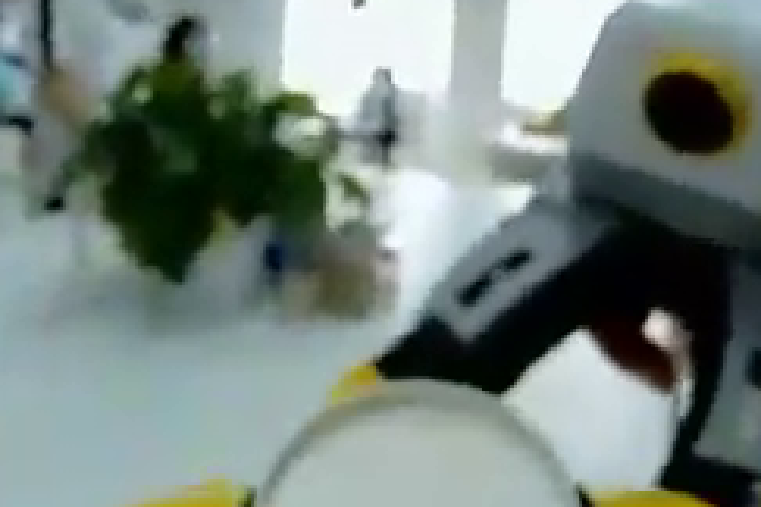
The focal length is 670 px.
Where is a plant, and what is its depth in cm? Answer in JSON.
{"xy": [195, 158], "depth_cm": 71.3}
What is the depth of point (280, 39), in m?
5.714
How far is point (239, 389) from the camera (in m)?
0.630
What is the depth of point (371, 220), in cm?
86.2
